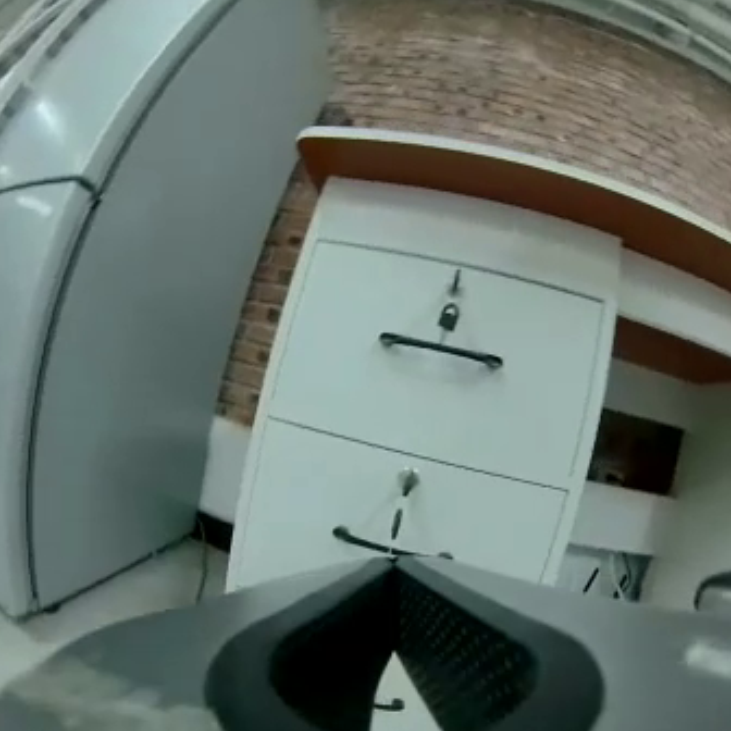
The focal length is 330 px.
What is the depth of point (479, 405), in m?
0.29
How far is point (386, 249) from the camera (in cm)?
30.7
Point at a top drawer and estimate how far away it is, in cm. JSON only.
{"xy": [512, 418], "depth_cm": 28.4}
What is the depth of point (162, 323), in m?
0.55
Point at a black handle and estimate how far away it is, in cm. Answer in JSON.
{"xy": [492, 362], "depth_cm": 27.7}
